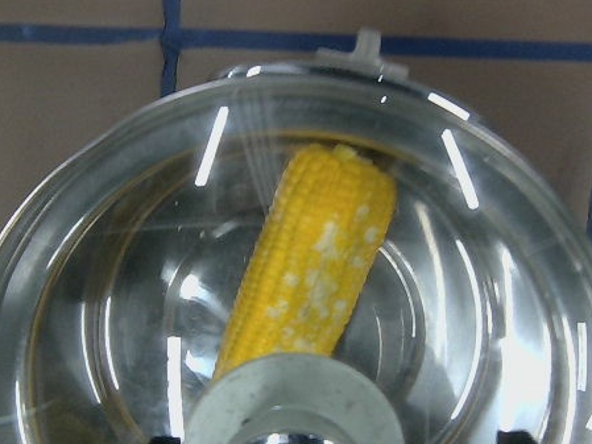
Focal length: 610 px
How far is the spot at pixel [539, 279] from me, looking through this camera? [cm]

22.5

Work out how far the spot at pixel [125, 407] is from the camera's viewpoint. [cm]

28.9

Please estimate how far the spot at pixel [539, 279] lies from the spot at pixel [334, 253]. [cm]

7.9

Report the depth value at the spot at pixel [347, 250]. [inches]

10.0

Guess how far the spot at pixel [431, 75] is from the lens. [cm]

33.3

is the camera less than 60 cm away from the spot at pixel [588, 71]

Yes.

